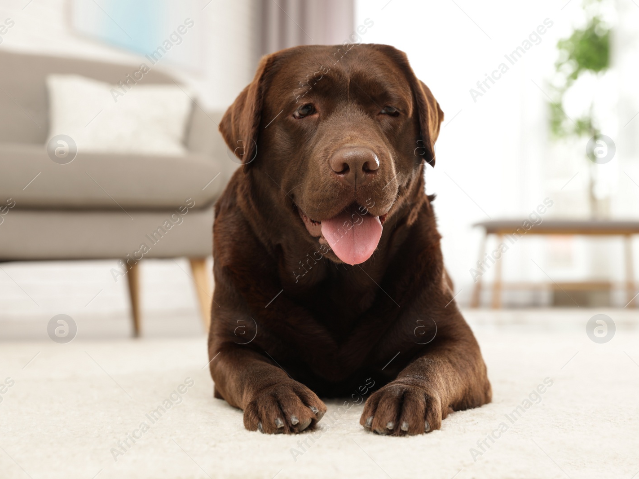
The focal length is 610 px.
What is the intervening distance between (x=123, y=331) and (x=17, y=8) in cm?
253

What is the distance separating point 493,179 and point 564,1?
1.78m

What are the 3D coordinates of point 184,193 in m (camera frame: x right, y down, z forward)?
(-0.59, -0.20, 2.69)

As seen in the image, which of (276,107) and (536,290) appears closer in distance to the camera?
(276,107)

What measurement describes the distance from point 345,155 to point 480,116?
4732mm

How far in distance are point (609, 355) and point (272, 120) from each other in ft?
5.11

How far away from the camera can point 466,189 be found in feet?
18.7

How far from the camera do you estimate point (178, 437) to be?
1094 millimetres

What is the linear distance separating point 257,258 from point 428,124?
57 centimetres

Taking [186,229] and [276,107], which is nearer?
[276,107]

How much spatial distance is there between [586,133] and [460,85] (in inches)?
50.1

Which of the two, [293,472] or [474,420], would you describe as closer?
[293,472]

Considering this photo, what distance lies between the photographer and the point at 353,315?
1.43 meters

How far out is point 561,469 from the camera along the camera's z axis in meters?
0.90

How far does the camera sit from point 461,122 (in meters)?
5.66

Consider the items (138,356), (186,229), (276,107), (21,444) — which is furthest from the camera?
(186,229)

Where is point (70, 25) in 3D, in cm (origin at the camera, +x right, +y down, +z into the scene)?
(-186, -160, 459)

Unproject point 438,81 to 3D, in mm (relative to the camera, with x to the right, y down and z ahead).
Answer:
(1112, -1471, 5639)

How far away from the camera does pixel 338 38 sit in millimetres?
6150

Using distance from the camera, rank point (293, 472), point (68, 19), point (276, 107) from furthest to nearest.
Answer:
point (68, 19)
point (276, 107)
point (293, 472)

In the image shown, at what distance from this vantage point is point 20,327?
12.0ft

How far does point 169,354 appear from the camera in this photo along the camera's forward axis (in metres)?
2.29

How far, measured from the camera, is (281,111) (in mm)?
1517
